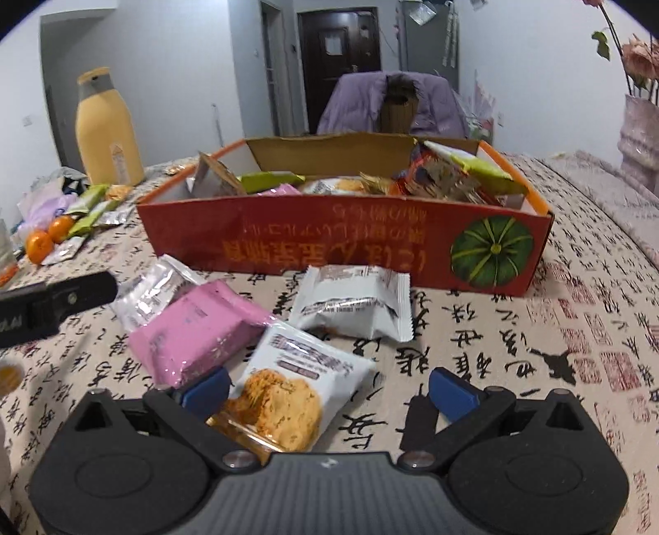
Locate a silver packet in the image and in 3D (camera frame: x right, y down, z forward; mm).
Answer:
[153, 292], at (-139, -4, 212)

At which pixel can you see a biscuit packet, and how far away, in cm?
[293,395], 13.9 cm

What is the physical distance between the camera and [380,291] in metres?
0.17

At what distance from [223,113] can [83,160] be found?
232.7 cm

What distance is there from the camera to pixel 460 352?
0.17m

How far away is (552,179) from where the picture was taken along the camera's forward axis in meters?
0.42

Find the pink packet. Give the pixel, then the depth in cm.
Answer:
(198,329), 17.1 cm

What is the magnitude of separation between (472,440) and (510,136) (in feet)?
6.01

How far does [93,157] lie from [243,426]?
67.6 cm

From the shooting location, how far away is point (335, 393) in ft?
0.46

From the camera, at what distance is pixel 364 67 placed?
11.522ft

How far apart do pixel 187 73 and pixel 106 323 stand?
297.2 cm

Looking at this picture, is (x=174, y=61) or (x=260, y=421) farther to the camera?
(x=174, y=61)

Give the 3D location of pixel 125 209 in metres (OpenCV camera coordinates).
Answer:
(-0.354, -0.152, 0.426)

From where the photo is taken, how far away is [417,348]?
0.576 feet

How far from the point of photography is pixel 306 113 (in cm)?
408.3

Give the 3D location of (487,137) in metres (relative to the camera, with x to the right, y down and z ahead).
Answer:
(1.028, -1.048, 1.613)

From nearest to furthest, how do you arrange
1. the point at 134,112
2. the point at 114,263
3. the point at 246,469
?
the point at 246,469 → the point at 114,263 → the point at 134,112

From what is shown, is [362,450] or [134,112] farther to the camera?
[134,112]

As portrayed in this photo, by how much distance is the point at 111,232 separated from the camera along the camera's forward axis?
0.36 m
